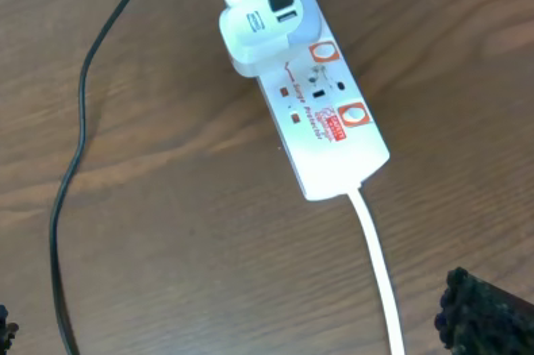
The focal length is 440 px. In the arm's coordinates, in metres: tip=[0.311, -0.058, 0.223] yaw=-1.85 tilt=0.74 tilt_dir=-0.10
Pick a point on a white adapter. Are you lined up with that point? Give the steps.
White adapter: pixel (283, 46)
Spot straight below the gripper: (257, 307)
Gap right in the image ≈ 0.025 m
Gap up in the image ≈ 0.175 m
Image right, in the arm's axes = (cos(yaw), sin(yaw)) = (cos(-1.85), sin(-1.85)) = (-0.276, -0.961)
Image up, in the arm's axes = (-sin(yaw), cos(yaw)) = (0.961, -0.276)
Move = gap right * image right + gap up * image up = 0.025 * (-0.276, -0.961) + 0.175 * (0.961, -0.276) = (0.161, -0.072) m
Goal = tip + move = (0.311, -0.058) + (0.161, -0.072) = (0.472, -0.130) m
Length of the move = sqrt(0.161^2 + (-0.072)^2) = 0.176 m
Lined up (within 0.02 m)? 0.176 >= 0.02, so no
